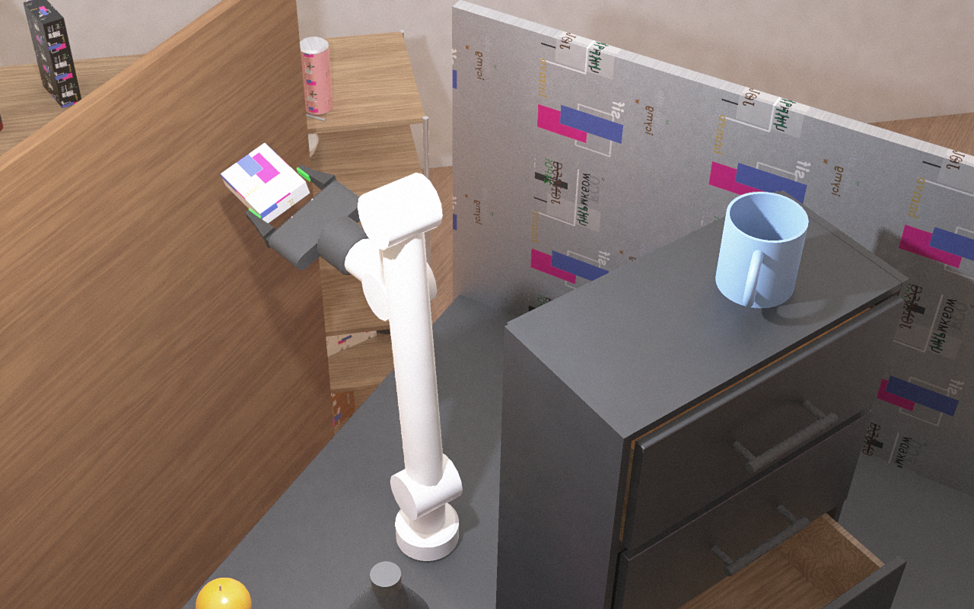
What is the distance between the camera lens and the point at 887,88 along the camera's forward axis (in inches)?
151.40

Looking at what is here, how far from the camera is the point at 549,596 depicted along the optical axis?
1481 millimetres

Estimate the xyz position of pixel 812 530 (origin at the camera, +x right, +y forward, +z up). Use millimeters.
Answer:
(388, 1641, -270)

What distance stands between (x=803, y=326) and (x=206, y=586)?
0.766 meters

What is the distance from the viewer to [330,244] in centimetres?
163.2

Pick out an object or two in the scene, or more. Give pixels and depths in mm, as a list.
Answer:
- mug [756,259]: 1282 mm

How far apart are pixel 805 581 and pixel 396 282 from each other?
2.127ft

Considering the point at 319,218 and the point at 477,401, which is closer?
the point at 319,218

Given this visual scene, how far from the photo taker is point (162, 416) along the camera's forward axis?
1.995 meters

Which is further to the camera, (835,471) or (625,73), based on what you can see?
(625,73)

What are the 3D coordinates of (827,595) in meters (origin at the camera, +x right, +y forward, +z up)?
(0.413, 1.667, -0.353)

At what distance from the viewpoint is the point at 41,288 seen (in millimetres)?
1659

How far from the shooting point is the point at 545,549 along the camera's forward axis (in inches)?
56.72

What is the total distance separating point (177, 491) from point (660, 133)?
0.936 m

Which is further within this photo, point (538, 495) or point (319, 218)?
point (319, 218)

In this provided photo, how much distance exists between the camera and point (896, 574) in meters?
1.533

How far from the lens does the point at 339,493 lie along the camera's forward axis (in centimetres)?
179.7

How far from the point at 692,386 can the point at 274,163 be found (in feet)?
2.286
